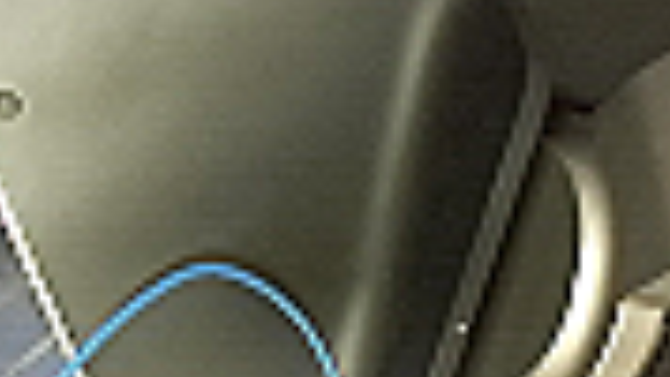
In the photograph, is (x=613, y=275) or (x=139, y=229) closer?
(x=613, y=275)

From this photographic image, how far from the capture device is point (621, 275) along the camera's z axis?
211 millimetres

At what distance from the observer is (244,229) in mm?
262

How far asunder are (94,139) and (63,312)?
0.063 metres

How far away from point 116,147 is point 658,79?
0.188 metres

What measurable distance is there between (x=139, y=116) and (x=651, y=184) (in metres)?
0.177

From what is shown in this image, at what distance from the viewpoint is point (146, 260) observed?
0.826 ft

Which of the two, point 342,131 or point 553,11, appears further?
point 553,11

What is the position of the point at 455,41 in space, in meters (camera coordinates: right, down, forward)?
(0.049, -0.058, 0.277)

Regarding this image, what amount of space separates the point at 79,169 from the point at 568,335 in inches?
7.05

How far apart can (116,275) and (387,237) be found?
105 millimetres

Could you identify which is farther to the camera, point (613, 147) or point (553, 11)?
point (553, 11)

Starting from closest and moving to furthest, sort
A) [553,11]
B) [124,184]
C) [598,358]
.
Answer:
[598,358]
[124,184]
[553,11]

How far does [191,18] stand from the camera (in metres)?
0.256

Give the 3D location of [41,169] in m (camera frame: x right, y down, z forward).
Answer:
(-0.102, -0.006, 0.241)

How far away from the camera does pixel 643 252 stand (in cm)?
20.6

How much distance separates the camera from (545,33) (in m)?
0.341

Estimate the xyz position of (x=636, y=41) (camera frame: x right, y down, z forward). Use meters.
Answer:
(0.158, -0.077, 0.357)

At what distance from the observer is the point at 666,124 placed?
0.703 feet

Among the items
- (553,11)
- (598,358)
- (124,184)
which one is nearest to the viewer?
(598,358)

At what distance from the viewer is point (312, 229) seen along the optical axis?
0.880 feet

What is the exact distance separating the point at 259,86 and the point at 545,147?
0.110m

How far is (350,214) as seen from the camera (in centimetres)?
27.2
